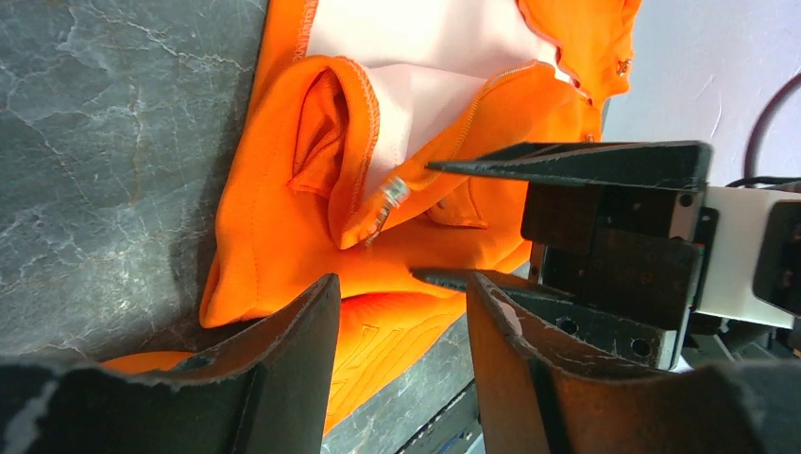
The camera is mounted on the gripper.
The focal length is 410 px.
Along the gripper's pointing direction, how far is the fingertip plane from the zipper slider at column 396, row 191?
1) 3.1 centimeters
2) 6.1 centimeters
2
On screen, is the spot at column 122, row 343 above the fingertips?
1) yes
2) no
2
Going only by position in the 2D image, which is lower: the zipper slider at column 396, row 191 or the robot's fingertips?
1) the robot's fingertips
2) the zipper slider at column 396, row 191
1
